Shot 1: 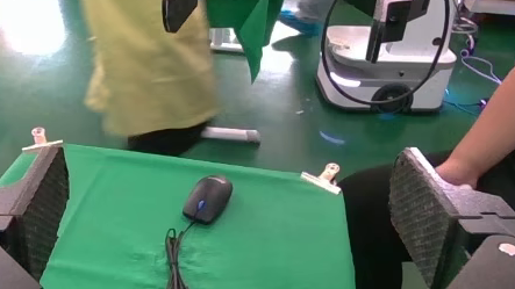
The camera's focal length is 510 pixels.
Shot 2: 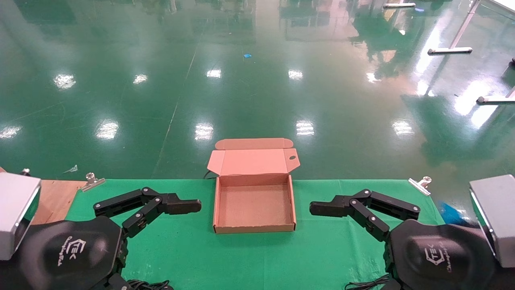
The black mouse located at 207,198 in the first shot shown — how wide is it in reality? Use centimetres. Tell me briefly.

Approximately 5.8 cm.

